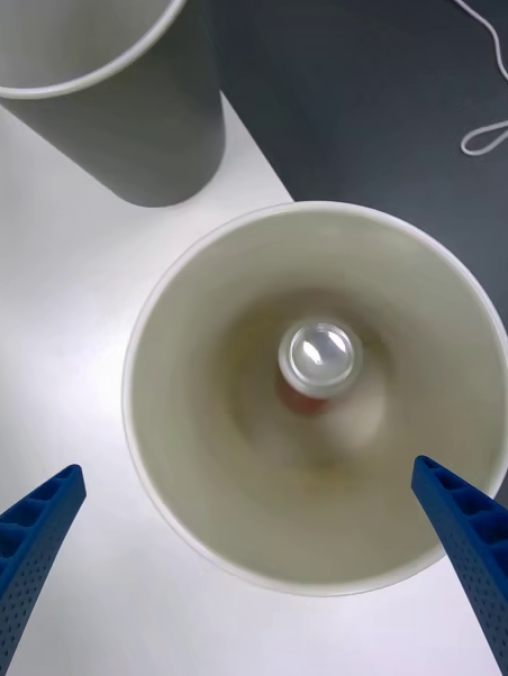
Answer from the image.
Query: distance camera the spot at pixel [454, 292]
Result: 9.7in
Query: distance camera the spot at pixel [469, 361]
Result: 10.3in
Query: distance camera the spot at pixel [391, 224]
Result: 9.4in
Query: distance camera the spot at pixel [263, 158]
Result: 19.9in
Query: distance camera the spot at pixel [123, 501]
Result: 18.4in
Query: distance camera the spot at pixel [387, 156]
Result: 29.7in
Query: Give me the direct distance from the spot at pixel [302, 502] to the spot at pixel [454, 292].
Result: 7.0in
